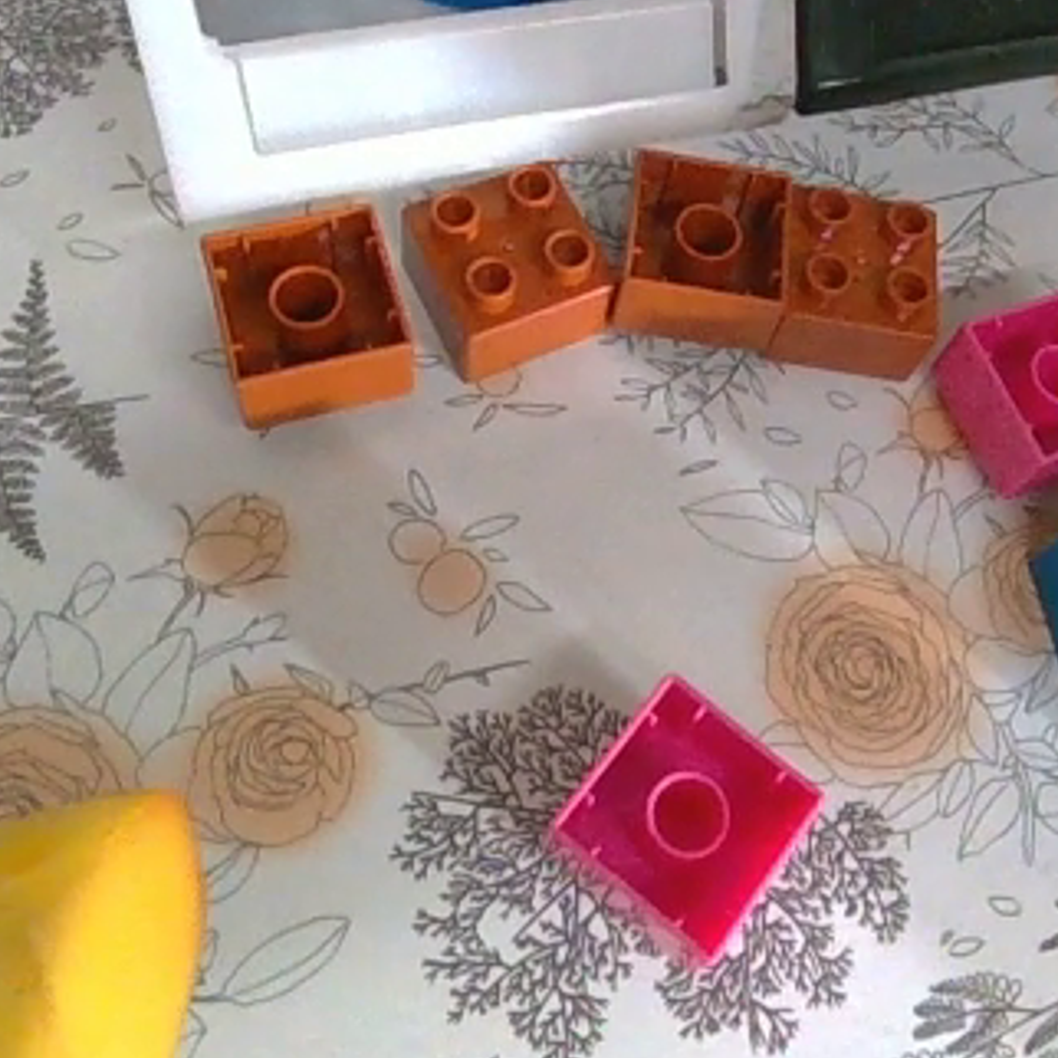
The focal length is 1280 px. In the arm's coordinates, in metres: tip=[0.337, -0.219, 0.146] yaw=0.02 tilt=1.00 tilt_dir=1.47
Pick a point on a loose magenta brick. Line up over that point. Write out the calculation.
Loose magenta brick: at (685, 809)
Spot straight below the gripper: (528, 999)
Gap right in the image ≈ 0.022 m
Gap up in the image ≈ 0.025 m
Image right, in the arm's axes = (cos(yaw), sin(yaw)) = (cos(0.02), sin(0.02)) = (1.000, 0.020)
Image up, in the arm's axes = (-sin(yaw), cos(yaw)) = (-0.020, 1.000)
Move = gap right × image right + gap up × image up = 0.022 × (1.000, 0.020) + 0.025 × (-0.020, 1.000) = (0.021, 0.025) m
Goal = tip + move = (0.337, -0.219) + (0.021, 0.025) = (0.358, -0.194) m
Length of the move = √(0.021² + 0.025²) = 0.033 m
Already lined up (within 0.02 m)? 0.033 ≥ 0.02, so no
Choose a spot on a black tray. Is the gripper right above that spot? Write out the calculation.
Black tray: at (1046, 8)
Spot straight below the gripper: (528, 999)
Gap right in the image ≈ 0.100 m
Gap up in the image ≈ 0.186 m
Image right, in the arm's axes = (cos(yaw), sin(yaw)) = (cos(0.02), sin(0.02)) = (1.000, 0.020)
Image up, in the arm's axes = (-sin(yaw), cos(yaw)) = (-0.020, 1.000)
Move = gap right × image right + gap up × image up = 0.100 × (1.000, 0.020) + 0.186 × (-0.020, 1.000) = (0.096, 0.188) m
Goal = tip + move = (0.337, -0.219) + (0.096, 0.188) = (0.433, -0.031) m
Length of the move = √(0.096² + 0.188²) = 0.211 m
Lined up (within 0.02 m)? 0.211 ≥ 0.02, so no
